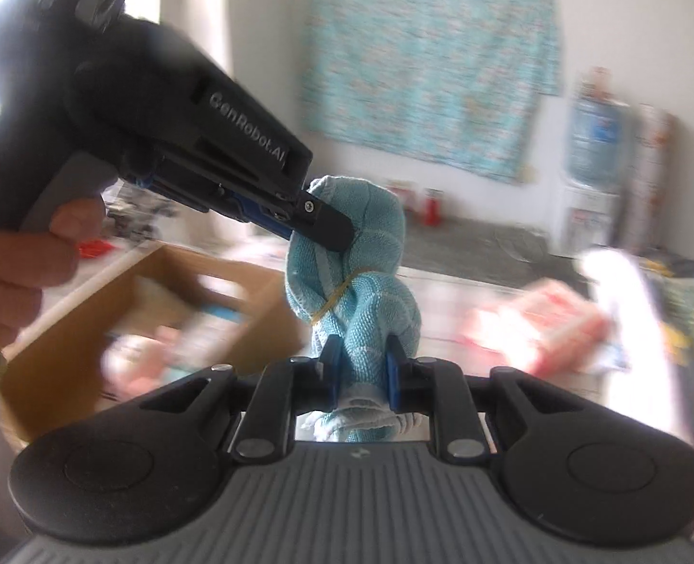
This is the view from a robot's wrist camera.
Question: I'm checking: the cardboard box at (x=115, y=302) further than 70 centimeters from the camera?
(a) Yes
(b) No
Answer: b

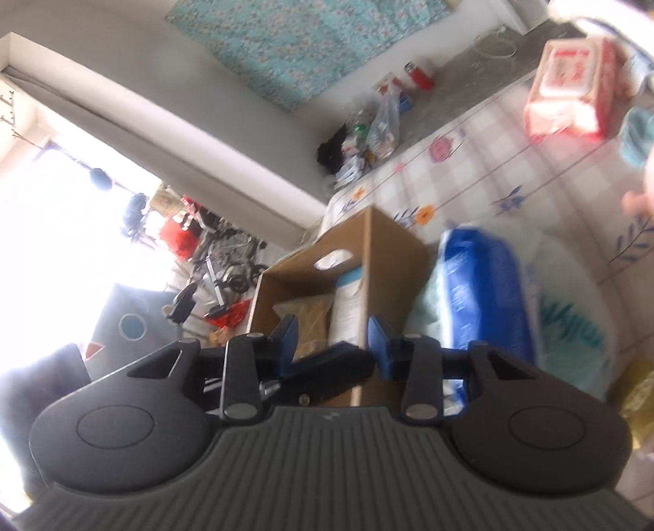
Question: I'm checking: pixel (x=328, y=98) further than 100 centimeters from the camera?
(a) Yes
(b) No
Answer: a

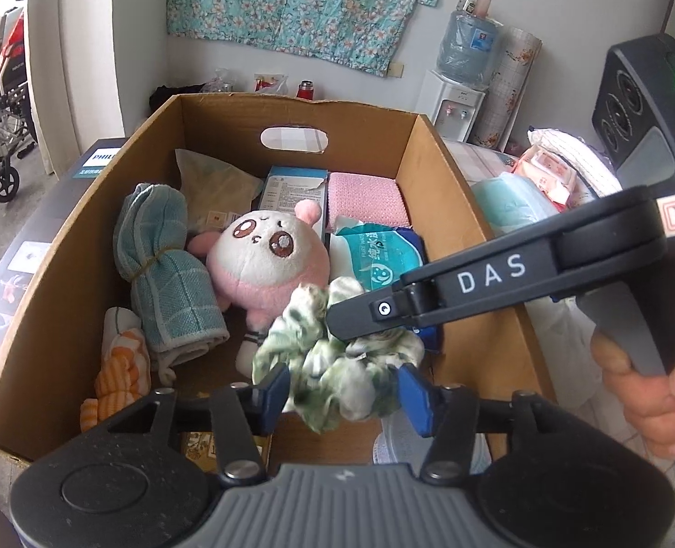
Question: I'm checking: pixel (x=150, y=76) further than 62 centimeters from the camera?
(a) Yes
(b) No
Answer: a

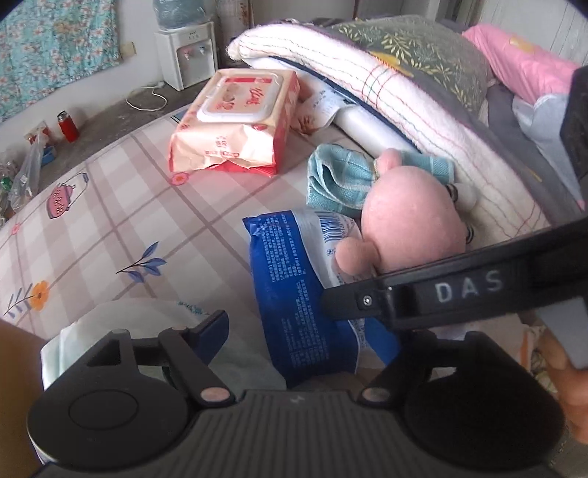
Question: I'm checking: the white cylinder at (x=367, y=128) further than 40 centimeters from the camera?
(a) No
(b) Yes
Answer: a

